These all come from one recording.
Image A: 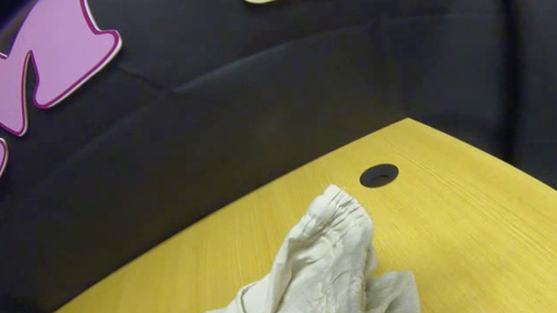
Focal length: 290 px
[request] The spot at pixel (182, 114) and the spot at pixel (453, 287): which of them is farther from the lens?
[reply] spot at pixel (182, 114)
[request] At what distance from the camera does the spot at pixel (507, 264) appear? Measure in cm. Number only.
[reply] 15.9
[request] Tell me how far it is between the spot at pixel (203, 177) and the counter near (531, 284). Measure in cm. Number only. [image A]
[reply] 45.1
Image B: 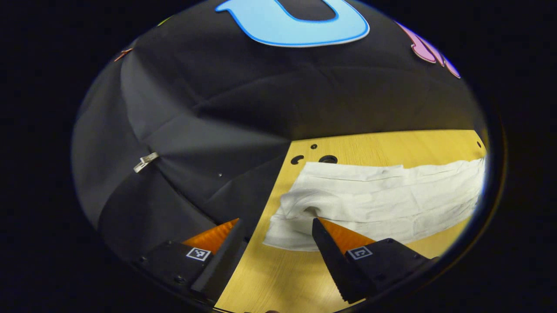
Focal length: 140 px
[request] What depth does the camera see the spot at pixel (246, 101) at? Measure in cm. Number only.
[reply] 35.6
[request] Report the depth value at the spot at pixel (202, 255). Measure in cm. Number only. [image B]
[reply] 6.1
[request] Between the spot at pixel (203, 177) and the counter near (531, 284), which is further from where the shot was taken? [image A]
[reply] spot at pixel (203, 177)
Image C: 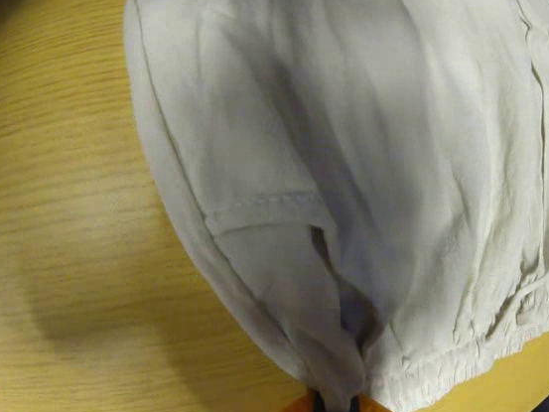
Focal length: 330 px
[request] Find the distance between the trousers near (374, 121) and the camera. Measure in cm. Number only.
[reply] 13.0
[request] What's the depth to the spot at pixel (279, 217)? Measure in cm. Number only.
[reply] 11.4
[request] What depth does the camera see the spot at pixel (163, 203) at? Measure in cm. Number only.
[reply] 10.9
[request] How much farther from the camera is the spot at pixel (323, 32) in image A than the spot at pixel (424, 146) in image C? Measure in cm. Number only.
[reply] 22.8
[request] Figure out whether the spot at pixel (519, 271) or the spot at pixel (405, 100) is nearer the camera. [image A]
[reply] spot at pixel (519, 271)
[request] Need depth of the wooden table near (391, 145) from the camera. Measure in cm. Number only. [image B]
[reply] 33.2
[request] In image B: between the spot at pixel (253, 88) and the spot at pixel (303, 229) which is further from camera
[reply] spot at pixel (253, 88)
